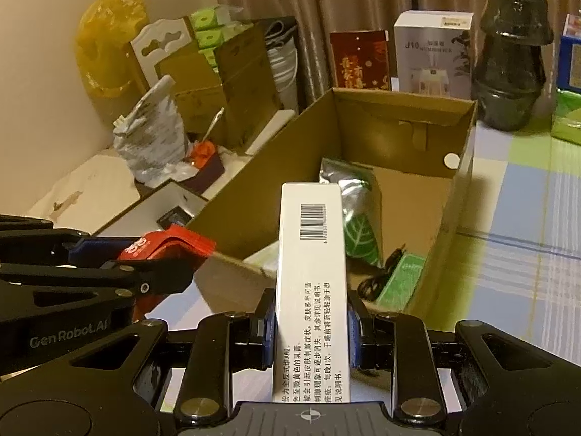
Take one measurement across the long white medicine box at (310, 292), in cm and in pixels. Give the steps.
Actual size ≈ 2.4 cm
Opposite edges: (276, 292), (347, 292)
Size in pixels = 347 − 276 = 71 px
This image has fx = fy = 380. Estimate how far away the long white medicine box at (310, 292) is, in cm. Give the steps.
Distance = focal length × actual size ÷ size in pixels = 380 × 2.4 ÷ 71 = 12.8 cm
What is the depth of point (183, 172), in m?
1.102
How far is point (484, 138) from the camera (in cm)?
59.6
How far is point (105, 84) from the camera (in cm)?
135.0
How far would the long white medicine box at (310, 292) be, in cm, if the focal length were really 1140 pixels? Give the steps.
Distance = focal length × actual size ÷ size in pixels = 1140 × 2.4 ÷ 71 = 38.5 cm
